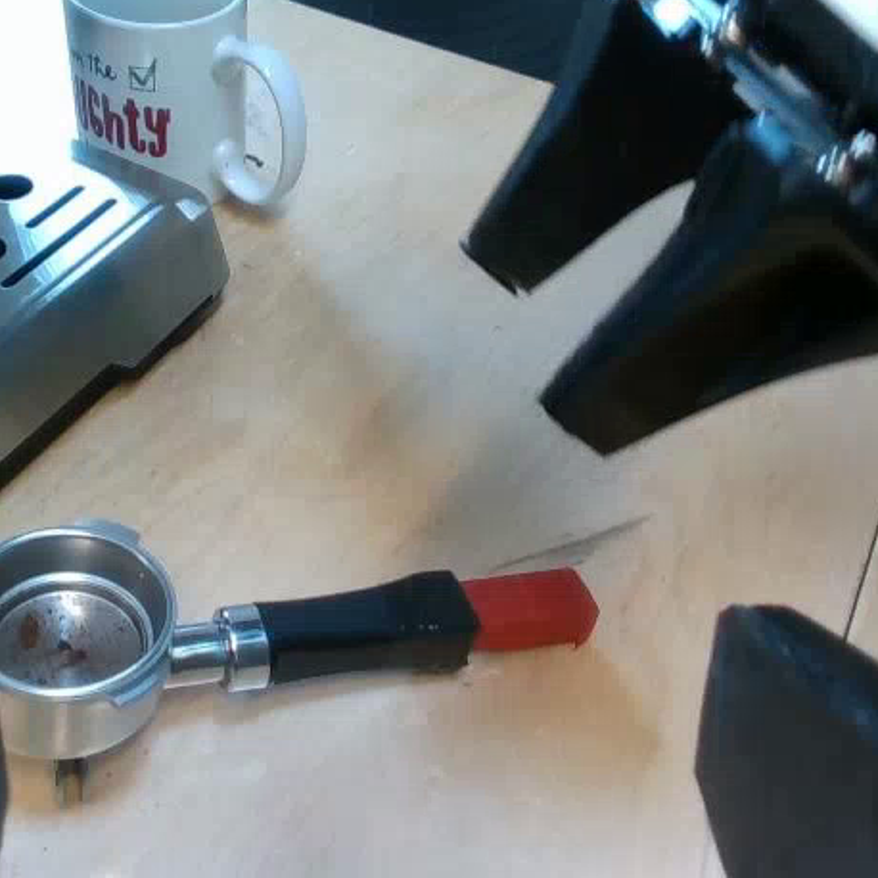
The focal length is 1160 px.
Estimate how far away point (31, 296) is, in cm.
41.9
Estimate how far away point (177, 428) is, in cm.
45.8
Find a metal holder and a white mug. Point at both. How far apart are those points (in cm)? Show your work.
Metal holder: at (71, 629), depth ~ 33.7 cm
White mug: at (171, 73), depth ~ 50.3 cm
Difference in the image plane ~ 21.4 cm
Depth difference = 50.3 - 33.7 = 16.6 cm
Straight-line distance = sqrt(difference in the image plane**2 + depth difference**2) = sqrt(21.4**2 + 16.6**2) = 27.1 cm
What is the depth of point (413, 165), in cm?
59.9
